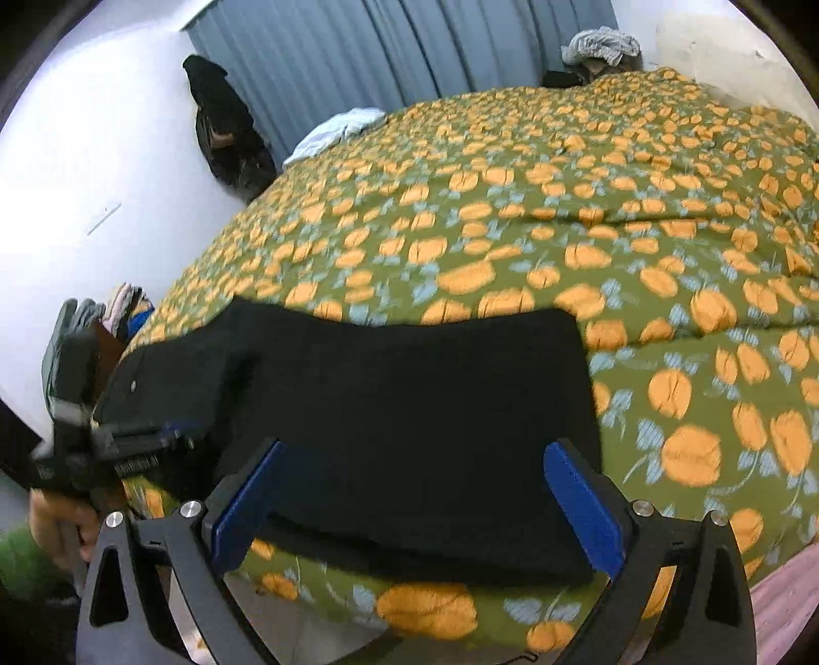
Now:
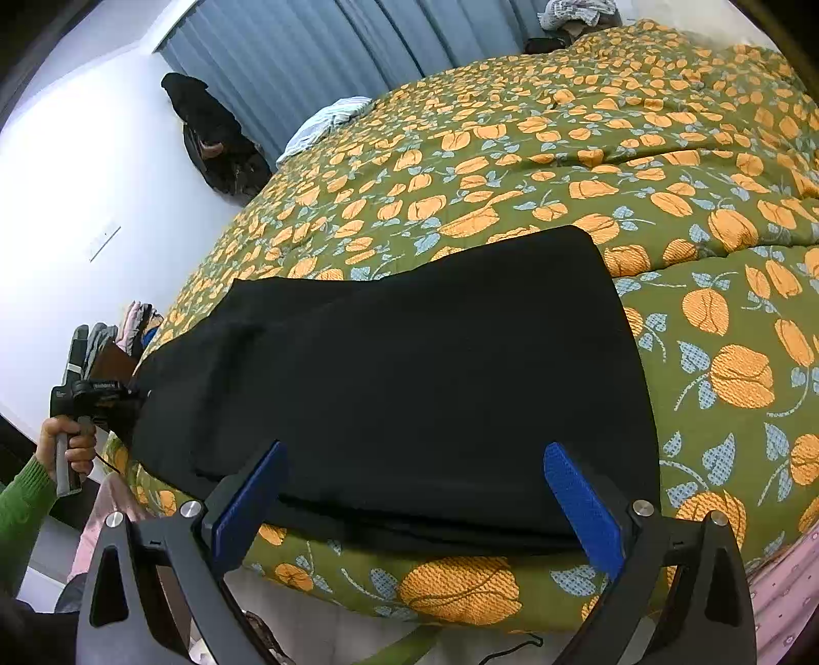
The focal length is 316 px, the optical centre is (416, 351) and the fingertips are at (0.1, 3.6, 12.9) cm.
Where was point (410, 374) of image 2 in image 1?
[400, 427]
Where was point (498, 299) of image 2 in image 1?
[483, 366]
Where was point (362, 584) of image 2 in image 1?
[344, 597]
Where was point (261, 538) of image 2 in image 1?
[251, 549]
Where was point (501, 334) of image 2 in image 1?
[483, 400]
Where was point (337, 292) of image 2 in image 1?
[336, 334]
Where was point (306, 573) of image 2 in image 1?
[292, 583]
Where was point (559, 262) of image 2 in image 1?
[542, 344]
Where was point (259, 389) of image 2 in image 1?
[256, 415]
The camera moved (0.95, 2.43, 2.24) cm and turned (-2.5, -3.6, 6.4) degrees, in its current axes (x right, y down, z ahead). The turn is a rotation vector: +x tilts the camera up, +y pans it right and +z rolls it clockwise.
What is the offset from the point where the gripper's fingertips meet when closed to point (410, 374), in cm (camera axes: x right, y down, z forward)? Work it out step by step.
Same point in image 1: (400, 427)
Lens distortion: small
With the camera's turn undone = (400, 427) rotated by (2.5, 3.6, -6.4) degrees = (428, 413)
Shift in y = 413 - 374 = 39 px
Pixels from centre = 413 - 351 = 62 px
Depth = (focal length * move down - pixels from centre * move ahead) / shift = (316 * 2.43 - 62 * 2.24) / 39 = (767.88 - 138.88) / 39 = 629 / 39 = 16.1 cm
Right of the camera = (x - centre x) * depth / focal length = (410 - 416) * 16.1 / 316 = -0.3 cm
Down from the camera = (y - centre y) * depth / focal length = (374 - 351) * 16.1 / 316 = 1.2 cm
From the fingertips = (right, down, depth) - fingertips = (-0.3, 1.2, 16.1) - (0.1, 3.6, 12.9) = (-0.4, -2.4, 3.2) cm
Would closing now pinch that exact spot? no
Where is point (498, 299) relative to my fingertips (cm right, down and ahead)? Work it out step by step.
Same point in image 1: (483, 366)
Lens distortion: small
With the camera's turn undone = (483, 366) rotated by (2.5, 3.6, -6.4) degrees = (504, 344)
Shift in y = 344 - 299 = 45 px
Pixels from centre = 344 - 351 = -7 px
Depth = (focal length * move down - pixels from centre * move ahead) / shift = (316 * 2.43 - (-7) * 2.24) / 45 = (767.88 - (-15.68)) / 45 = 783.56 / 45 = 17.4 cm
Right of the camera ~ 4.7 cm
Down from the camera ~ -3.0 cm
From the fingertips = (right, down, depth) - fingertips = (4.7, -3.0, 17.4) - (0.1, 3.6, 12.9) = (4.6, -6.6, 4.5) cm
Would closing now pinch that exact spot? no
